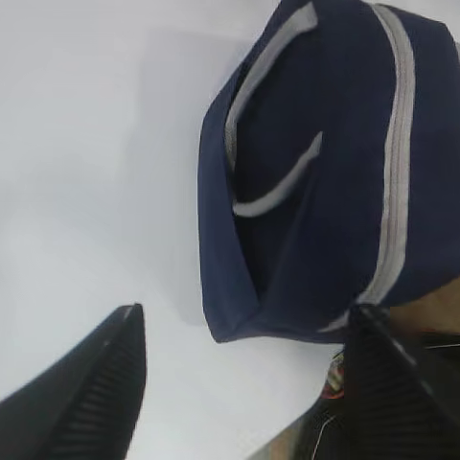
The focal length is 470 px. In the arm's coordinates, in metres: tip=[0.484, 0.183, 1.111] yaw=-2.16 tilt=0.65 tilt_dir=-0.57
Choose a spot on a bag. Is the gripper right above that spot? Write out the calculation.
Bag: pixel (346, 191)
Spot straight below the gripper: (244, 353)
Error right in the image ≈ 0.056 m
Error up in the image ≈ 0.087 m
Image right, in the arm's axes = (cos(yaw), sin(yaw)) = (cos(-2.16), sin(-2.16)) = (-0.556, -0.831)
Image up, in the arm's axes = (-sin(yaw), cos(yaw)) = (0.831, -0.556)
Move = error right × image right + error up × image up = 0.056 × (-0.556, -0.831) + 0.087 × (0.831, -0.556) = (0.041, -0.095) m
Goal = tip + move = (0.484, 0.183) + (0.041, -0.095) = (0.525, 0.088) m
Length of the move = √(0.041² + (-0.095)²) = 0.103 m
Lined up (within 0.02 m)? 0.103 ≥ 0.02, so no
